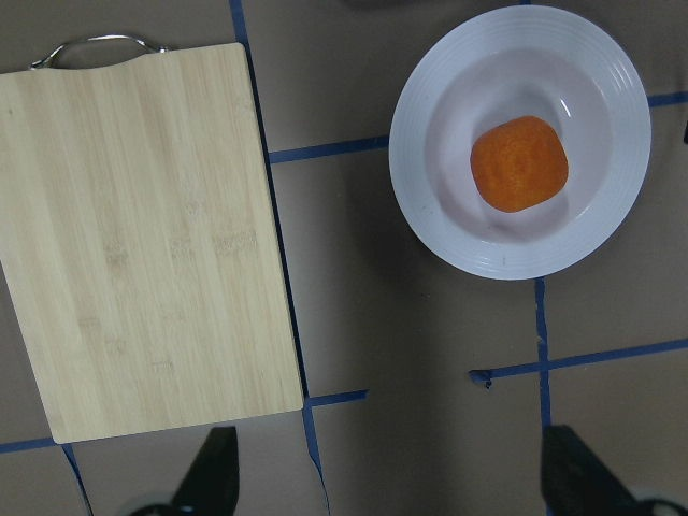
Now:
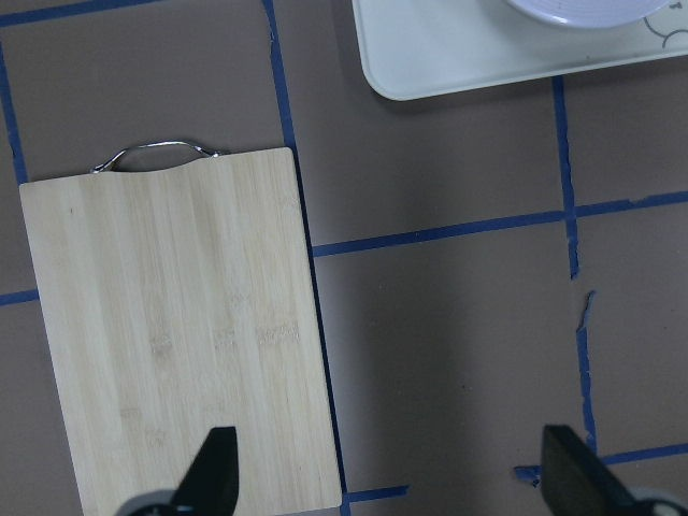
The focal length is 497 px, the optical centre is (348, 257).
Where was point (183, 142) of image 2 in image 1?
[126, 36]
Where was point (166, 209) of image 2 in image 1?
[112, 110]
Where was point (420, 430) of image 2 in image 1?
[379, 336]
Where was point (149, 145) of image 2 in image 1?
[90, 39]
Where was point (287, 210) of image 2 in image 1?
[241, 112]
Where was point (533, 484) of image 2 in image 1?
[486, 385]
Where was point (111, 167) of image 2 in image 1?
[50, 63]
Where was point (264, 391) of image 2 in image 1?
[224, 300]
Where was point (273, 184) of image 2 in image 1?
[225, 84]
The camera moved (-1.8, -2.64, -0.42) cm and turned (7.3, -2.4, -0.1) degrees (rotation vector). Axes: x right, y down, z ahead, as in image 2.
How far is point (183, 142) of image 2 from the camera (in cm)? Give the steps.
In image 1: (126, 36)
Lens distortion: small
With the camera's turn undone = (126, 36) rotated by (-7.3, 2.4, 0.1) degrees = (160, 111)
Shift in y = 111 - 142 = -31 px
Pixels from centre = 111 - 257 = -146 px
Depth = (focal length × move down - pixels from centre × move ahead) / shift = (497 × (-2.64) - (-146) × (-0.42)) / (-31) = (-1312.08 - 61.32) / (-31) = -1373.4 / (-31) = 44.3 cm
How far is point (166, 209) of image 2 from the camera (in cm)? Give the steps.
In image 1: (112, 110)
Lens distortion: small
With the camera's turn undone = (112, 110) rotated by (-7.3, 2.4, 0.1) degrees = (143, 178)
Shift in y = 178 - 209 = -31 px
Pixels from centre = 178 - 257 = -79 px
Depth = (focal length × move down - pixels from centre × move ahead) / shift = (497 × (-2.64) - (-79) × (-0.42)) / (-31) = (-1312.08 - 33.18) / (-31) = -1345.26 / (-31) = 43.4 cm
